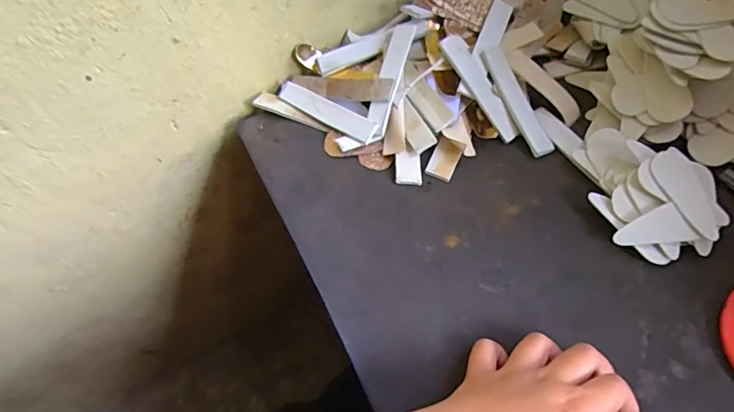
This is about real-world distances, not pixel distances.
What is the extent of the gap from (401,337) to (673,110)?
28.2cm

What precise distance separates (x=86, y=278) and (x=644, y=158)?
0.575 metres

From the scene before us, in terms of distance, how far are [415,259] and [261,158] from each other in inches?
6.52

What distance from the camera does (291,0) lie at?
401 mm

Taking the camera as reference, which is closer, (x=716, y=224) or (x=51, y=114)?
(x=716, y=224)

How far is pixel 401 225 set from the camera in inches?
14.49

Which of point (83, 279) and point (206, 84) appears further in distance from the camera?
point (83, 279)

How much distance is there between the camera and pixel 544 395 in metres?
0.256

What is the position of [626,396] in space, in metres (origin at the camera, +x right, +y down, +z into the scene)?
(0.151, 0.111, 0.272)

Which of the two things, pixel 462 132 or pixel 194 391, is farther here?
pixel 194 391

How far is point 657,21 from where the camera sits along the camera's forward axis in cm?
36.3

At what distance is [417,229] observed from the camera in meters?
0.366

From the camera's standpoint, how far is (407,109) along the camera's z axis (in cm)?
40.8

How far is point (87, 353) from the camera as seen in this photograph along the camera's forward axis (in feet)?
2.151

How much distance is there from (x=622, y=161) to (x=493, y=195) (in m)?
0.104

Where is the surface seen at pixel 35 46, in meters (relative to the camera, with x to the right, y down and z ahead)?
(-0.231, -0.111, 0.327)

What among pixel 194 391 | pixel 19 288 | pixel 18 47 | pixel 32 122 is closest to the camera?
pixel 18 47

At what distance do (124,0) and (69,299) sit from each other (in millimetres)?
377

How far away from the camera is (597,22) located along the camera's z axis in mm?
429

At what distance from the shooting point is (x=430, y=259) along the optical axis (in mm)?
352

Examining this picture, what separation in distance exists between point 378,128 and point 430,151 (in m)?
0.049

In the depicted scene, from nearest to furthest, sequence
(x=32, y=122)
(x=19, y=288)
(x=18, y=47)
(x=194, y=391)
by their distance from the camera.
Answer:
(x=18, y=47) → (x=32, y=122) → (x=19, y=288) → (x=194, y=391)

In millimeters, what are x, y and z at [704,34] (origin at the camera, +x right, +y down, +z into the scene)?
(261, -132, 362)
